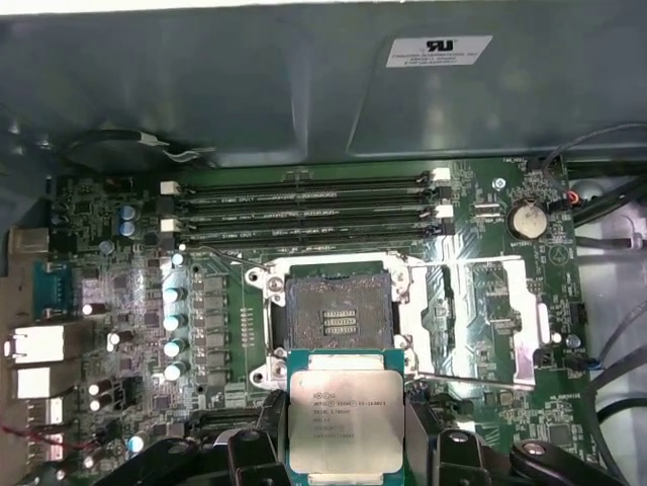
Need the closer of the socket seen at 342,314 and the cpu seen at 346,420 to the camera. Tell me briefly.
=> The cpu sits closer.
Where along the depth axis is point 445,348, counting from the camera? Roughly is fine. Tell me briefly.
=> Maybe 23 centimeters.
What's the depth to point 506,105? Roughly is fine. Tell me briefly.
=> Point 506,105 sits about 17 centimeters away.
Straight-line distance, point 397,208 to the cpu seen at 346,420? Roughly is fine. Tell me briefly.
=> Somewhere around 13 centimeters.
how far away is point 158,465 from the socket seen at 342,314
Roughly is fine. Tell me briefly.
=> Best guess: 14 centimeters.
Now determine: point 107,227 or point 158,465, which is farther from the camera? Tell me briefly.
=> Point 107,227 is further away.
